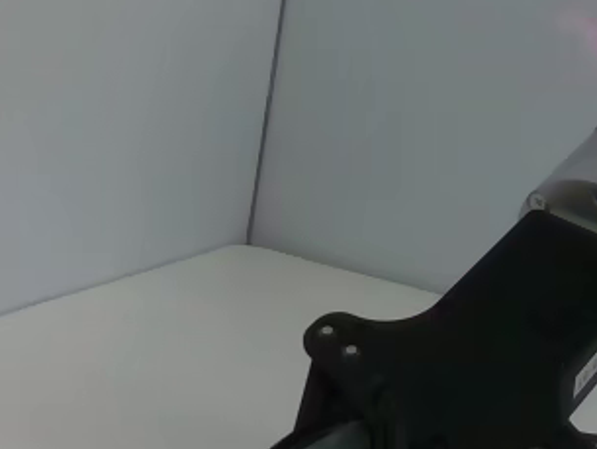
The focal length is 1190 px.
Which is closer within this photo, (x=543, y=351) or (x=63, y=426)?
(x=543, y=351)

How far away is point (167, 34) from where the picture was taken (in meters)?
0.786

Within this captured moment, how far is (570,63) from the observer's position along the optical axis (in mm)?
850

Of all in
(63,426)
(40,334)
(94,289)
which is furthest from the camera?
(94,289)

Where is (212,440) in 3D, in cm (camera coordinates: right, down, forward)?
(-4.1, 10.3, 56.5)

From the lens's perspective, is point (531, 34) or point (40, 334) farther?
point (531, 34)

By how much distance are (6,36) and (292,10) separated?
339mm

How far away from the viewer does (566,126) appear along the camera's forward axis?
33.75 inches

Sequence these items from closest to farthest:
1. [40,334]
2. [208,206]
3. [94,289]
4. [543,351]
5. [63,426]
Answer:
[543,351] < [63,426] < [40,334] < [94,289] < [208,206]

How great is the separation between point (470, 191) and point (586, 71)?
0.396ft

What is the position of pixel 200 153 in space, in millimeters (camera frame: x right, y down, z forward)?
(-71, -51, 868)

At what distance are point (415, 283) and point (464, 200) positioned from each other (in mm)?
76

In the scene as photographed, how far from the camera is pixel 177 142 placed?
0.832 meters

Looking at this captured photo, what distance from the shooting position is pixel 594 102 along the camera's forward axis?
0.847m

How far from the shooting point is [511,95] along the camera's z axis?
2.858ft

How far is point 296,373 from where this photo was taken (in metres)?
0.680

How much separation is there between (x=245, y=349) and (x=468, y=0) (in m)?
0.331

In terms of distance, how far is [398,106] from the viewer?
2.980 ft

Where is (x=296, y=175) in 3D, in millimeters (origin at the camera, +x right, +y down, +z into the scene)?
(-2, -39, 950)

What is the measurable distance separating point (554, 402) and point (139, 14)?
1.634 ft

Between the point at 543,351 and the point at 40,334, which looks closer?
the point at 543,351

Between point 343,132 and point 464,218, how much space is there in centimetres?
11.7

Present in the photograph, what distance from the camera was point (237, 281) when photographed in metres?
0.857
